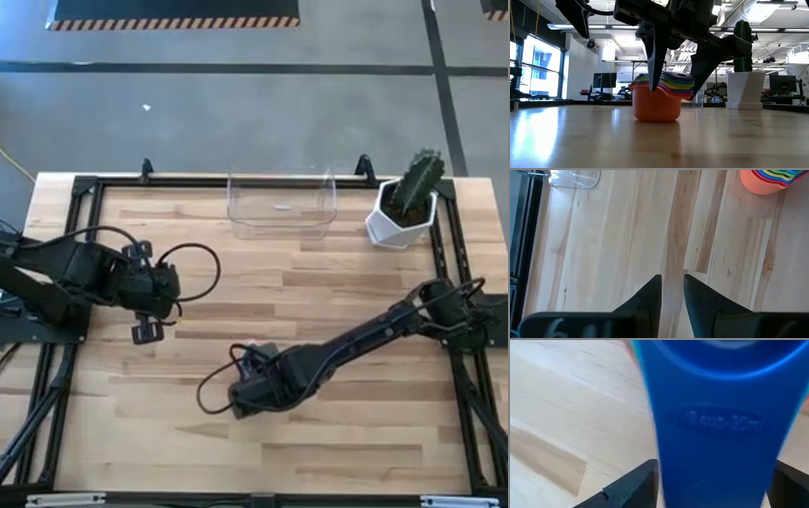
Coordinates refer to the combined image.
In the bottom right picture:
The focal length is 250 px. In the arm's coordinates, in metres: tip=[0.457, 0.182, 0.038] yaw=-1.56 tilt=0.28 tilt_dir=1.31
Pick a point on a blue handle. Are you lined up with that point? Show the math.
Blue handle: pixel (714, 433)
Where the gripper would land: (716, 469)
Gap right in the image ≈ 0.003 m
Gap up in the image ≈ 0.025 m
Image right, in the arm's axes = (cos(yaw), sin(yaw)) = (cos(-1.56), sin(-1.56)) = (0.011, -1.000)
Image up, in the arm's axes = (-sin(yaw), cos(yaw)) = (1.000, 0.011)
Move = gap right × image right + gap up × image up = 0.003 × (0.011, -1.000) + 0.025 × (1.000, 0.011) = (0.025, -0.003) m
New position = tip + move = (0.457, 0.182) + (0.025, -0.003) = (0.482, 0.179) m
Distance to move = √(0.025² + (-0.003)²) = 0.025 m
Lined up (within 0.02 m)? 0.025 ≥ 0.02, so no
